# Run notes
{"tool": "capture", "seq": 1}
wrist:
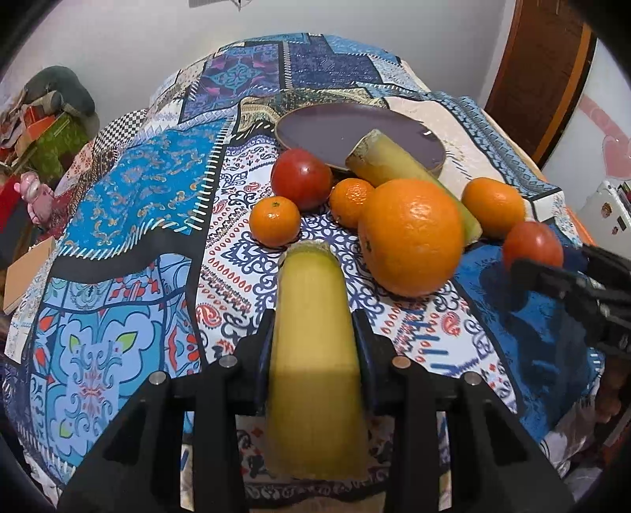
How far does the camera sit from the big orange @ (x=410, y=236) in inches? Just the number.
4.2
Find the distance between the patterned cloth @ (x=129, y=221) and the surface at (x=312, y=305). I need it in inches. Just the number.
7.9
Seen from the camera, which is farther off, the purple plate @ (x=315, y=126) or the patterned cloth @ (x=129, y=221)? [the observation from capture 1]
purple plate
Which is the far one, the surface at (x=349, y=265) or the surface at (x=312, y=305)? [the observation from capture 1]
surface at (x=349, y=265)
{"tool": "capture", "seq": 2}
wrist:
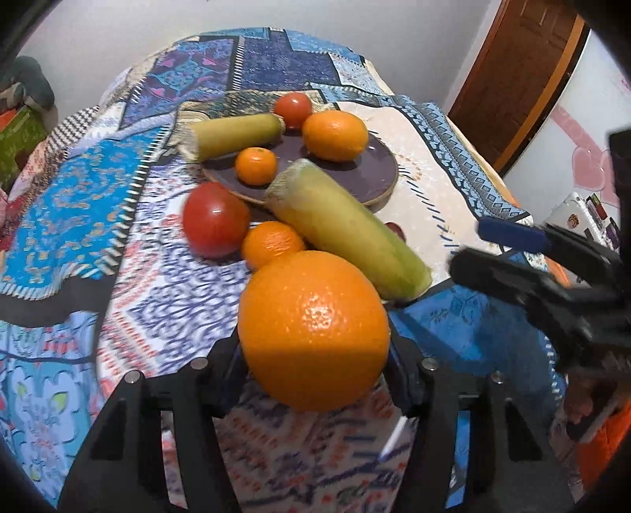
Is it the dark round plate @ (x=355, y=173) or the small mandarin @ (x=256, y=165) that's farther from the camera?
dark round plate
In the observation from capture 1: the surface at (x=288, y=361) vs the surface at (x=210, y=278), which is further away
surface at (x=210, y=278)
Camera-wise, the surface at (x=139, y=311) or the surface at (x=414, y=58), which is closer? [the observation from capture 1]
surface at (x=139, y=311)
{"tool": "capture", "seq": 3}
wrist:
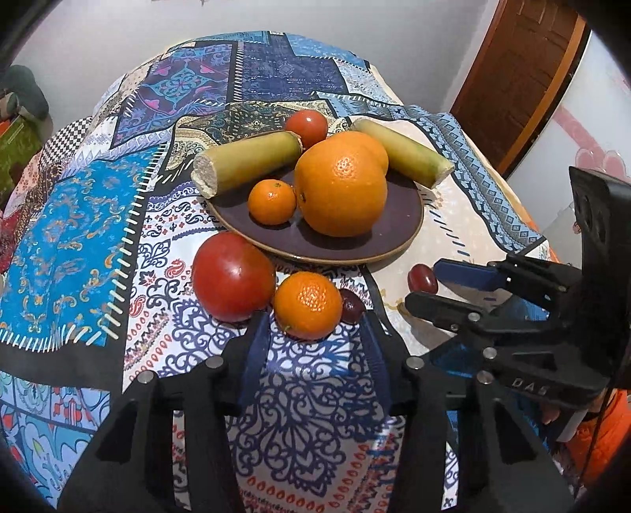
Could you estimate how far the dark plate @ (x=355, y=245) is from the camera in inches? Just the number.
6.7
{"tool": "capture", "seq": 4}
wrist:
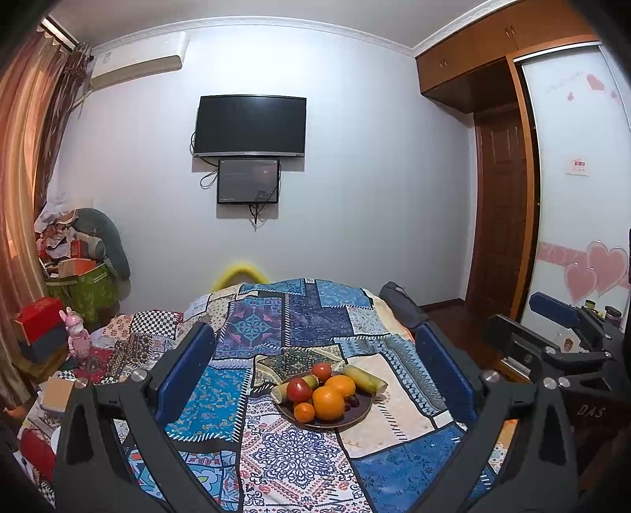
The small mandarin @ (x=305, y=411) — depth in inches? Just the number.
13.9
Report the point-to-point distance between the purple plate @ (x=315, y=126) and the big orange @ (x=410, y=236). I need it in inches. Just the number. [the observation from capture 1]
8.7
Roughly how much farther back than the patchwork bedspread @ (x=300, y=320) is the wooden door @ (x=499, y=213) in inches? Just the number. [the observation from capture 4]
38.6
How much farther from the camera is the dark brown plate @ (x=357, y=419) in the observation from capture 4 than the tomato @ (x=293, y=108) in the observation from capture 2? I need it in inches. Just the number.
4.7
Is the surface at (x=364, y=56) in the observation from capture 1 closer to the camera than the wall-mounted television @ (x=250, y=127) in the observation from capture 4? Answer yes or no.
Yes
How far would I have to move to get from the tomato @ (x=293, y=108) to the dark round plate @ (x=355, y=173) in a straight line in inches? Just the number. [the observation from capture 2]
4.3
